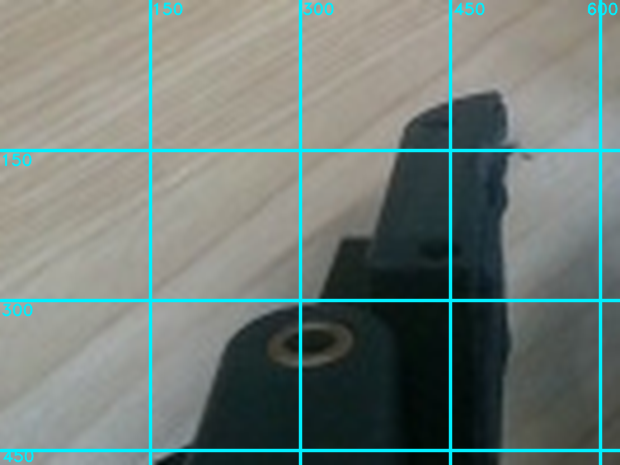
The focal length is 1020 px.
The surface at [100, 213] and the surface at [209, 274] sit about 1.6cm from each other.
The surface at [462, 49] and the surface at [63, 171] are 5.3cm apart.
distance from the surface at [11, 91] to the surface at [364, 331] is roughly 8.6cm
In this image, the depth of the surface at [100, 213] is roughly 13.1cm.
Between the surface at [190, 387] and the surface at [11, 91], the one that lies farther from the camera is the surface at [11, 91].
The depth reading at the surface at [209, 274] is 12.5cm.
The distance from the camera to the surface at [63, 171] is 13.4cm.
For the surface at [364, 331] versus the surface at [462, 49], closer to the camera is the surface at [364, 331].
